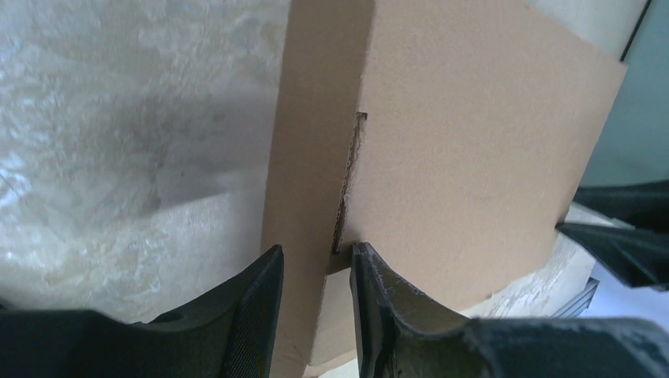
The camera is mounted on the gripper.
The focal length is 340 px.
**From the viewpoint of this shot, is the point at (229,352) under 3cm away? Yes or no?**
No

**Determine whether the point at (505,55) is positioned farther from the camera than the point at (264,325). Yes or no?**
Yes

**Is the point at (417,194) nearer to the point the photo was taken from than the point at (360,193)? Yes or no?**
No

